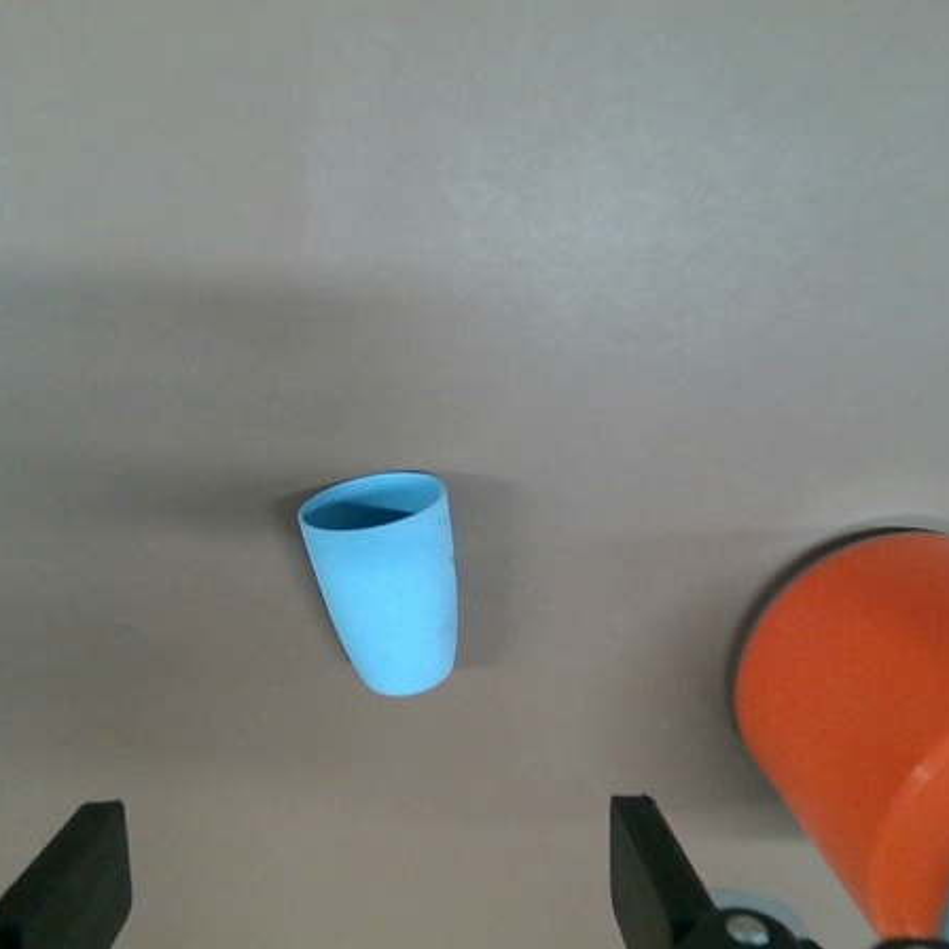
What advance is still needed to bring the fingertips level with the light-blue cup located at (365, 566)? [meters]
0.233 m
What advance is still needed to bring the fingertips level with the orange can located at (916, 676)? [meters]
0.181 m
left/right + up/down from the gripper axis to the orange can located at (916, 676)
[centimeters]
right by 22.4 cm, down by 3.3 cm
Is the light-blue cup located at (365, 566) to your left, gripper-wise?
yes
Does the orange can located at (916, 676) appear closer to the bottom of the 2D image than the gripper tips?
no
